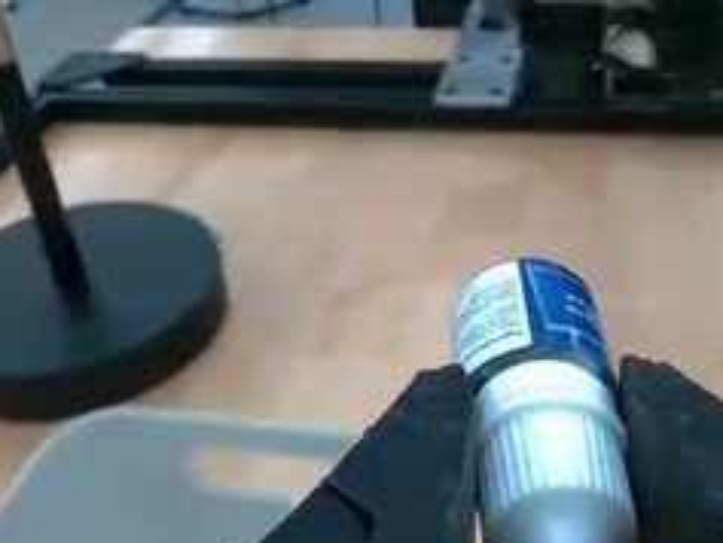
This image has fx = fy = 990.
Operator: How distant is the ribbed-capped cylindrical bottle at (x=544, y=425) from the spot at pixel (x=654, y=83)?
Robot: About 23.7 in
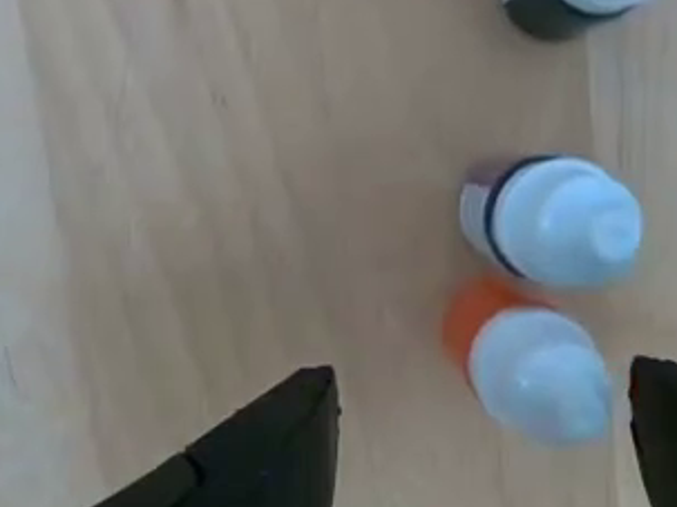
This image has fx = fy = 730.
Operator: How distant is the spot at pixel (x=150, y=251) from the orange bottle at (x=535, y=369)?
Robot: About 2.7 in
